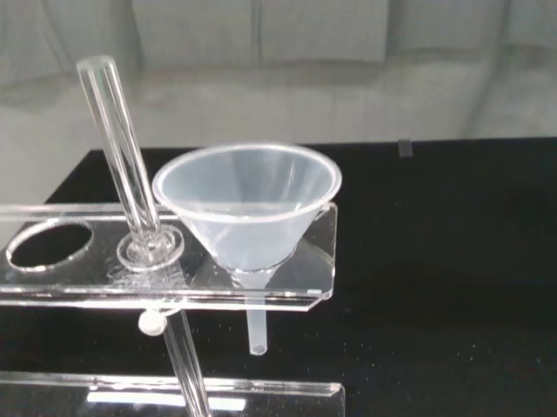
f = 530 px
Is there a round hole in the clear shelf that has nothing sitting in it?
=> Yes, there is.
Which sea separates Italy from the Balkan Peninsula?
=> The Adriatic Sea
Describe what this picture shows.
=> A translucent plastic funnel sits in a clear acrylic stand with a clear rod beside it, over a black surface with a grey cloth-like backdrop behind.
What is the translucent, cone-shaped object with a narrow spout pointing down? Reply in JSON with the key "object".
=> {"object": "funnel"}
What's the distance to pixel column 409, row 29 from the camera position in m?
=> 0.99 meters
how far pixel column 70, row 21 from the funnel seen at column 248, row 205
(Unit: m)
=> 0.89 meters
